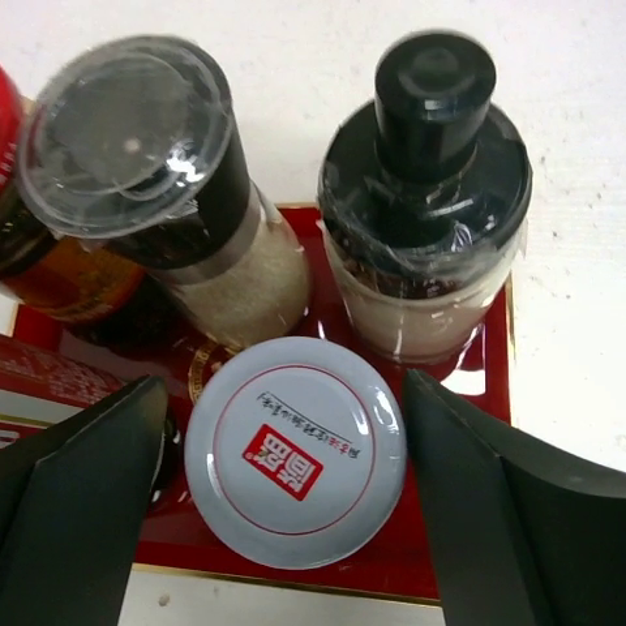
width of the pale-lidded jar in scene (cm) = 6.0
depth order the red tray vs the pale-lidded jar - farther = red tray
lens-to-grey-topped shaker distance (cm) = 13.3
